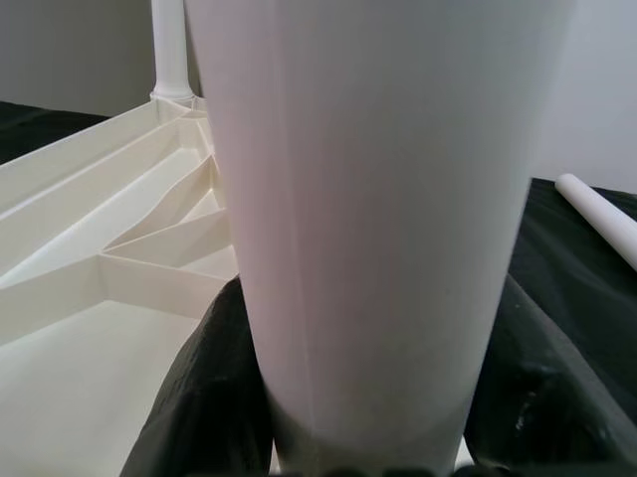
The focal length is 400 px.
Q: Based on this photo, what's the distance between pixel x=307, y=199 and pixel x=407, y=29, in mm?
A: Close to 23 millimetres.
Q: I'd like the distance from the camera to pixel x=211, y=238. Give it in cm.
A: Maybe 26.5 centimetres.
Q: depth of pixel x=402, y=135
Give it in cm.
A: 4.9 centimetres or so.
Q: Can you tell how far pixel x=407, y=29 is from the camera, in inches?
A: 1.7 inches or so.
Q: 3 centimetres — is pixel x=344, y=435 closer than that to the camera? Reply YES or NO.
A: NO
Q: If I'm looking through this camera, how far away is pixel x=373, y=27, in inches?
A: 1.7 inches from the camera.
